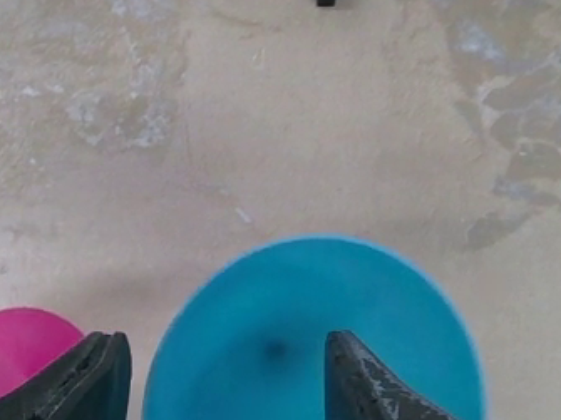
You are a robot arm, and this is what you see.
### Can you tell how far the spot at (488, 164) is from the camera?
About 34.5 cm.

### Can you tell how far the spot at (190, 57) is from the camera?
About 33.5 cm.

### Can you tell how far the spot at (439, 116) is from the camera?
About 34.4 cm.

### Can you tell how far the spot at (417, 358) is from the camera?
About 17.5 cm.

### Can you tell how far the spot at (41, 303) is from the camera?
About 32.2 cm.

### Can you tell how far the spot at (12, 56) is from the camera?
About 32.7 cm.

